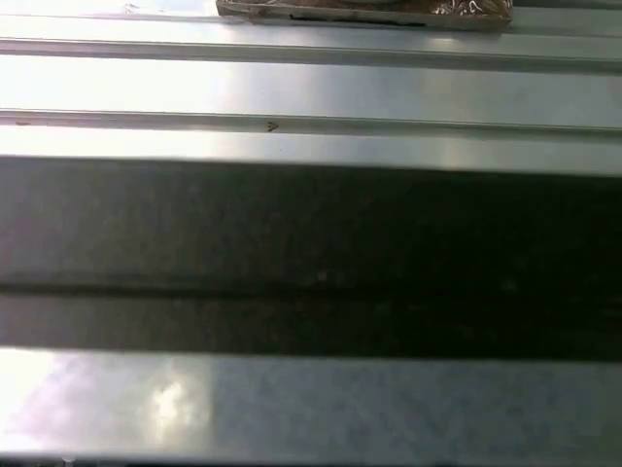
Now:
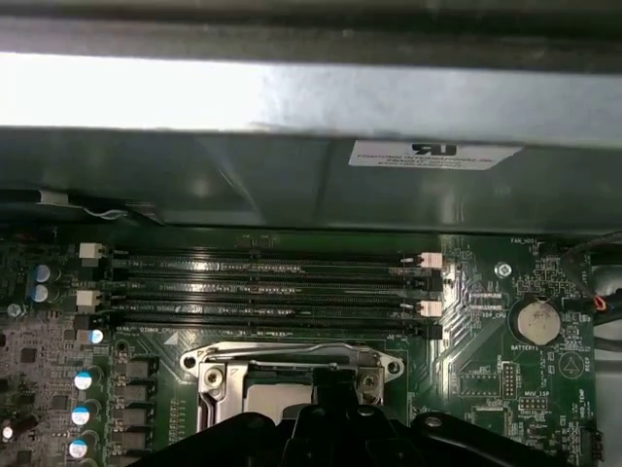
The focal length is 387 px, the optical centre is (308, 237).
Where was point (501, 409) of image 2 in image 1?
out of view
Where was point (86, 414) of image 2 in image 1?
out of view
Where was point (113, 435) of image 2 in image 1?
out of view
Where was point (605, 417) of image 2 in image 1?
out of view
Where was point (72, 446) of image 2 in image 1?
out of view
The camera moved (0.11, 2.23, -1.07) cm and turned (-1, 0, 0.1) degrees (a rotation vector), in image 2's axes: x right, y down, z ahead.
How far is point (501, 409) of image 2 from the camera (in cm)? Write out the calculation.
In image 1: out of view, so can't triangulate
Depth by eye ≈ 17.7 cm
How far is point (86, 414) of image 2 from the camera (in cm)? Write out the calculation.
In image 1: out of view, so can't triangulate
Depth by eye ≈ 16.6 cm
